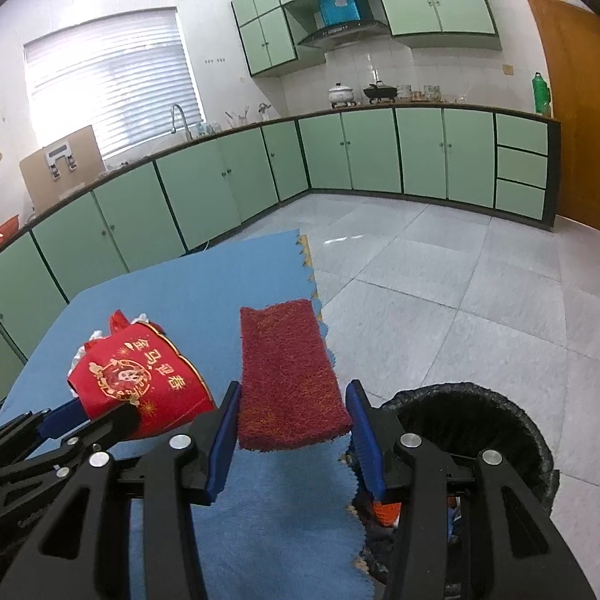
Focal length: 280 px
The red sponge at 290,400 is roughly 3.9 cm across.
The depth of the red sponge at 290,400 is 11.1 cm.
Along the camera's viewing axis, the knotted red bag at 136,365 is 15.3 cm out.
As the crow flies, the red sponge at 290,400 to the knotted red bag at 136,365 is 10.5 cm.
